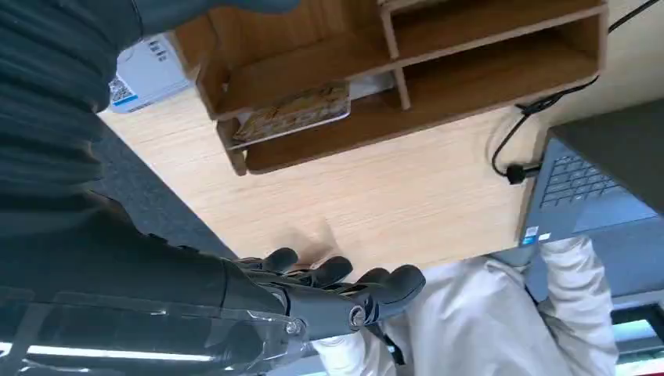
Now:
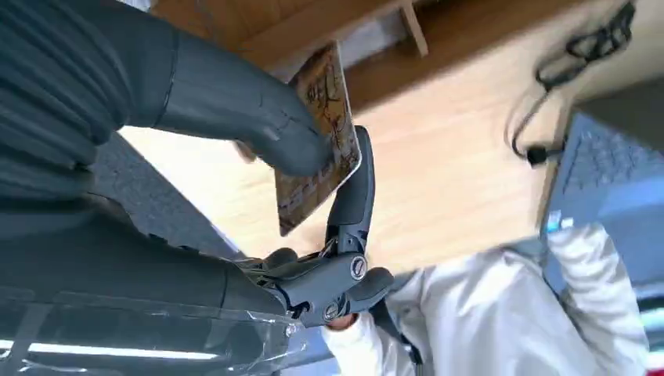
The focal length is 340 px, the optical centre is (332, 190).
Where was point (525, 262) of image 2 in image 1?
[508, 271]
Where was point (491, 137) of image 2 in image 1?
[472, 155]
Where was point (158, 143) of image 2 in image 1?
[157, 148]
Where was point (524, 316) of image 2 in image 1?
[503, 322]
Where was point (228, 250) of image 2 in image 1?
[220, 245]
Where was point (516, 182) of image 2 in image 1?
[496, 197]
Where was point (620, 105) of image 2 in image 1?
[590, 132]
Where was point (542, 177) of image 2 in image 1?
[520, 193]
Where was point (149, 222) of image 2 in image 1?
[142, 215]
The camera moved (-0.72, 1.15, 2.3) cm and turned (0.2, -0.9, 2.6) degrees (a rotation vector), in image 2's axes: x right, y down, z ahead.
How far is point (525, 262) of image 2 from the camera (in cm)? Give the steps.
In image 1: (508, 271)
Lens distortion: small
Corrected for the turn = (508, 271) rotated by (-0.2, 0.9, -2.6) degrees = (519, 265)
Parallax in x = 519 - 525 = -6 px, too small to triangulate
Depth by eye: about 89.4 cm
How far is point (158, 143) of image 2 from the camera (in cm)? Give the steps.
In image 1: (157, 148)
Lens distortion: small
Corrected for the turn = (157, 148) rotated by (-0.2, 0.9, -2.6) degrees = (162, 157)
Parallax in y = 157 - 143 = 14 px
Pixels from centre = 157 - 190 = -33 px
Depth = (focal length * move down - pixels from centre * move ahead) / parallax = (340 * 1.15 - (-33) * 2.3) / 14 = (391 - (-75.9)) / 14 = 466.9 / 14 = 33.4 cm
